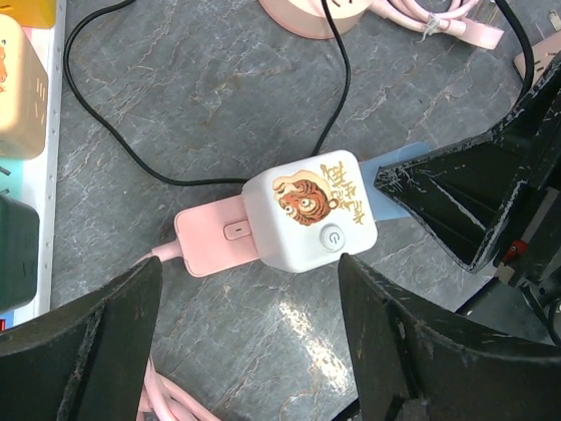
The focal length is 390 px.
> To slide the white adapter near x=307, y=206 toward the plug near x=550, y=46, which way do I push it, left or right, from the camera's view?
right
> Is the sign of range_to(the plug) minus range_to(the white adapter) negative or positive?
positive
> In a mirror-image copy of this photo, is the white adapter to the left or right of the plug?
right
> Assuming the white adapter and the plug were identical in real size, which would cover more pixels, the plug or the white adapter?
the white adapter
